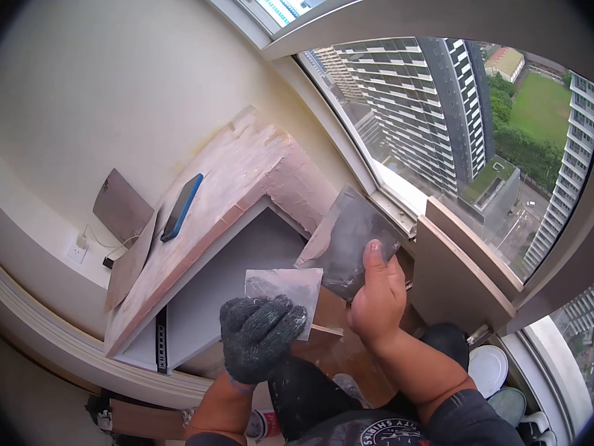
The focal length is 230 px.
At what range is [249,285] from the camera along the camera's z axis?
31.7cm

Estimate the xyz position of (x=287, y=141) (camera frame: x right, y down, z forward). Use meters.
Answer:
(-0.013, -0.117, 0.313)

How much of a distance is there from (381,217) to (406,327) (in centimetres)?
76.7

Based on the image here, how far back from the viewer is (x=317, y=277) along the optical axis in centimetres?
27.1

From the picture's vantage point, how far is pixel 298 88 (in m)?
0.627

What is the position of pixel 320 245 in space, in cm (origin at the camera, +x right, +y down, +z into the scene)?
(2.8, 2.7, 26.9)

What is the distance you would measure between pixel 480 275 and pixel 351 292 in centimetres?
30.7

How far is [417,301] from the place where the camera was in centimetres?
71.7

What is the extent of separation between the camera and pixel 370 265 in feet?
0.737

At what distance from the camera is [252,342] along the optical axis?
0.780ft

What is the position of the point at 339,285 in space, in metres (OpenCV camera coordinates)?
(0.051, 0.075, 0.263)

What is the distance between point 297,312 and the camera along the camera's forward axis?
24.9 cm

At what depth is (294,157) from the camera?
0.314m

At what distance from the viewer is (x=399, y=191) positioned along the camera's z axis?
1.468m

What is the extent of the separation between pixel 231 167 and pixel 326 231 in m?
0.231

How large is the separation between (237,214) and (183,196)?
240 millimetres
